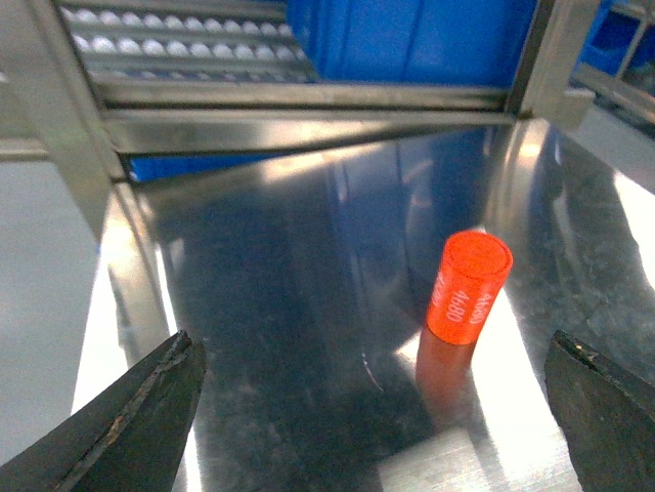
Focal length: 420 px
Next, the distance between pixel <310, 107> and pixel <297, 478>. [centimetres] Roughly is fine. Around 47 centimetres.
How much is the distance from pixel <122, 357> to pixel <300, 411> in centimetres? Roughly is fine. Around 16 centimetres.
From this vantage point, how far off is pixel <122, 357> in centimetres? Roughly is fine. Around 34 centimetres.
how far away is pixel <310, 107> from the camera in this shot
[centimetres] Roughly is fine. Around 58 centimetres.
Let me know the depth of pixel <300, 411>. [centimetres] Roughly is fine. Around 30 centimetres.
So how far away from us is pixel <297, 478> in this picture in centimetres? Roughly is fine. Around 27 centimetres.
